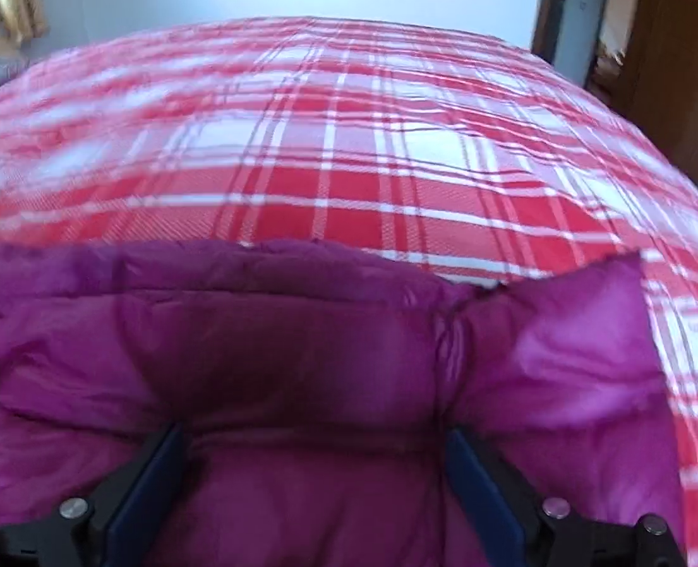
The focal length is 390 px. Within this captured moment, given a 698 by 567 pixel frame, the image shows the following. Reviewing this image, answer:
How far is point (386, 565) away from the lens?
82 millimetres

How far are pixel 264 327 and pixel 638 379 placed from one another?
0.389 ft

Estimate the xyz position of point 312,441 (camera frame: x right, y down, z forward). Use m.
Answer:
(-0.010, 0.046, 0.106)

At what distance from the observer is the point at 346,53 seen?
20.61 inches

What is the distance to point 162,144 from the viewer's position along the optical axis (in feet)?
0.907

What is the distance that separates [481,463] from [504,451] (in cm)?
1.9

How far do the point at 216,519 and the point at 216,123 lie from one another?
0.305 meters

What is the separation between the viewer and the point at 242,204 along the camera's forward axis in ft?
0.734

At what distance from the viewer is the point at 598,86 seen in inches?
123.72

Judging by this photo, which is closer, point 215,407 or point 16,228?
point 215,407

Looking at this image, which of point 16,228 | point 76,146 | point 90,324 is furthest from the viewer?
point 76,146

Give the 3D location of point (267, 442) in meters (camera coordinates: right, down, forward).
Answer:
(-0.023, 0.046, 0.105)

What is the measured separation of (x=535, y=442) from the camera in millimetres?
95

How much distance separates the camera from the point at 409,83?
1.386ft

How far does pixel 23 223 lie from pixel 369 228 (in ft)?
0.849

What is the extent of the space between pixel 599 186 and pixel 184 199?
338 millimetres

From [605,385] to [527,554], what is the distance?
5.9cm

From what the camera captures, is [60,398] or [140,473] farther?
[60,398]

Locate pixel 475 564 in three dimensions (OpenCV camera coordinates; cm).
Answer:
(3.6, 7.2, 7.8)

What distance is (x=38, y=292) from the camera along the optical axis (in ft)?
0.409

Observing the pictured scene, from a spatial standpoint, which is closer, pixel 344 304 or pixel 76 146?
pixel 344 304

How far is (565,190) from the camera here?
270mm

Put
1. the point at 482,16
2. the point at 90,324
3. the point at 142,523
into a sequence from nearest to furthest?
the point at 142,523 → the point at 90,324 → the point at 482,16
